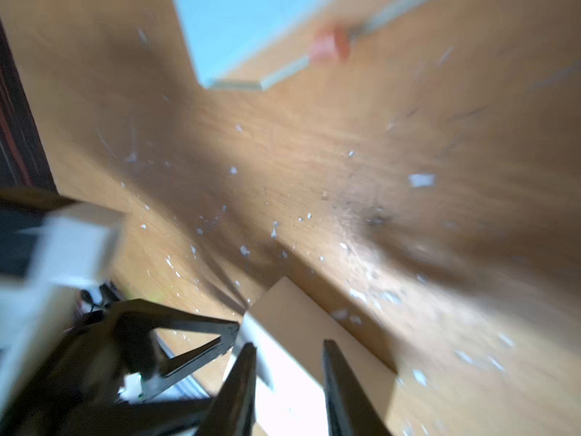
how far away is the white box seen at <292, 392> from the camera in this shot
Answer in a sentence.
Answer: The white box seen at <292, 392> lies at roughly 0.122 m from the camera.
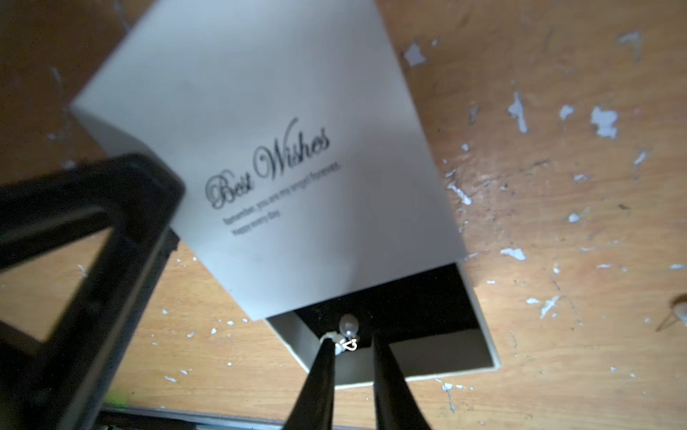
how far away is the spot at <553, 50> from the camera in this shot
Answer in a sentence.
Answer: The spot at <553, 50> lies at roughly 0.068 m from the camera.
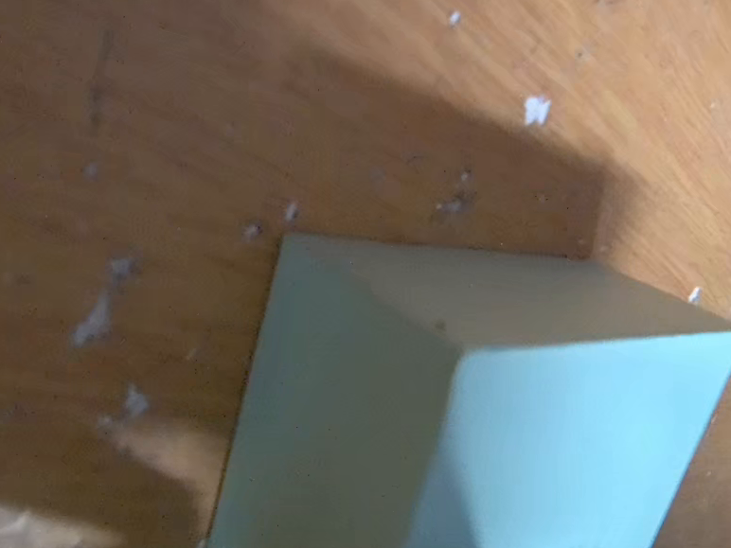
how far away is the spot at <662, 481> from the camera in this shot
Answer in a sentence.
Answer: The spot at <662, 481> lies at roughly 0.125 m from the camera.
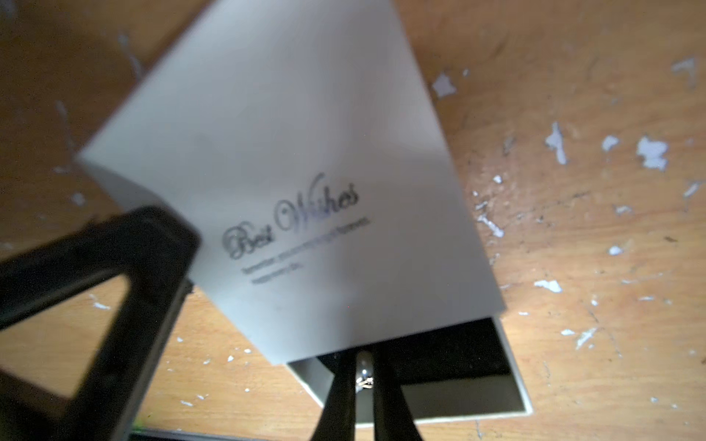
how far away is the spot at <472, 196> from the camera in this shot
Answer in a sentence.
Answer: The spot at <472, 196> lies at roughly 0.084 m from the camera.
